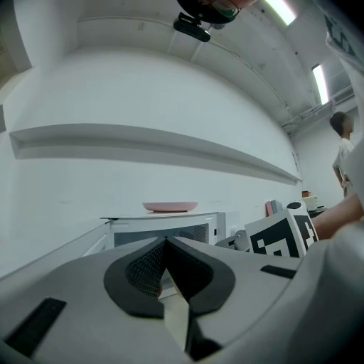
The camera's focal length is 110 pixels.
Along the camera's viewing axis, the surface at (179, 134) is 65.7 cm out.
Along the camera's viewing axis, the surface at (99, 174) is 54.1 cm out.
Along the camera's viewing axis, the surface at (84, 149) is 51.7 cm out.
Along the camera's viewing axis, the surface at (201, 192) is 83.5 cm out.
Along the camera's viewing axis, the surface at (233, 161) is 109.3 cm out.
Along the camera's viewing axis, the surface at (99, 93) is 47.0 cm out.
